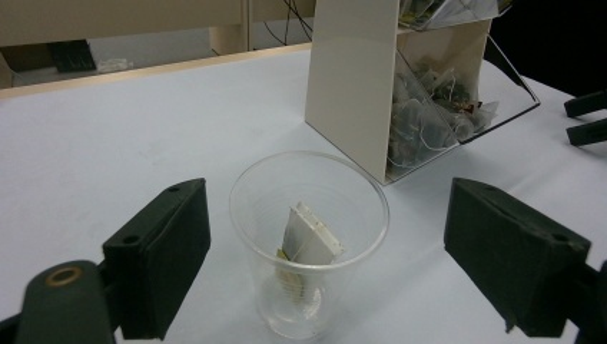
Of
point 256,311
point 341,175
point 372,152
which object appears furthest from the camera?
point 372,152

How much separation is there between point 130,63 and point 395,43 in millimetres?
2021

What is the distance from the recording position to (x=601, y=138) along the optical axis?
1.133 feet

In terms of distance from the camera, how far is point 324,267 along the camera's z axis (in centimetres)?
11.4

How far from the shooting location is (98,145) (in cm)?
29.4

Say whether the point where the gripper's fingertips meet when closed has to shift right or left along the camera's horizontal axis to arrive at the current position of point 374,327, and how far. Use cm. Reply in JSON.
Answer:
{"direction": "right", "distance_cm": 3.4}

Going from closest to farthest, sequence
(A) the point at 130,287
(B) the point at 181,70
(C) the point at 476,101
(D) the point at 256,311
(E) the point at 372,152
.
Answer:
(A) the point at 130,287, (D) the point at 256,311, (E) the point at 372,152, (C) the point at 476,101, (B) the point at 181,70

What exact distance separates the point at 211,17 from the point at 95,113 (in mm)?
1406

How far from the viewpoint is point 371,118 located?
27.0 cm

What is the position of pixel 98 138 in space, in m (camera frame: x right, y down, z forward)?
(-0.201, -0.033, 0.303)

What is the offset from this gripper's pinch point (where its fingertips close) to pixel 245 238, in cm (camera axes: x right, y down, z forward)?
(-3.3, 1.9, 0.8)

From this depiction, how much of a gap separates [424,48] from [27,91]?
1.528ft

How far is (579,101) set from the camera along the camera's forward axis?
1.350ft

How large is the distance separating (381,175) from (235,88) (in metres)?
0.231

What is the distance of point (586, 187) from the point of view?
12.42 inches

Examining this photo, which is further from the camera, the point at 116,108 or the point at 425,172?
the point at 116,108

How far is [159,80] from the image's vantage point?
0.401 m

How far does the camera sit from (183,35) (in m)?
2.288

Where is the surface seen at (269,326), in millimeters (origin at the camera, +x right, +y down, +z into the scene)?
(-19, 92, 184)

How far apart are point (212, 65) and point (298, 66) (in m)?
0.128

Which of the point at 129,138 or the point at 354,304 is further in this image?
the point at 129,138

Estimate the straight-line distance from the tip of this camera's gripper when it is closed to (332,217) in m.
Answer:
0.064

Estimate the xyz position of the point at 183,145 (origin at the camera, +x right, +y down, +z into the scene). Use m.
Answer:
(-0.117, -0.026, 0.306)

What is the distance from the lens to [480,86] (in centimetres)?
30.8

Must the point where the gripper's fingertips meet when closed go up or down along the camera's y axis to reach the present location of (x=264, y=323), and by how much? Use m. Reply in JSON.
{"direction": "down", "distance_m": 0.085}

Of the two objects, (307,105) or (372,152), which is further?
(307,105)

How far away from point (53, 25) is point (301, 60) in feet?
4.392
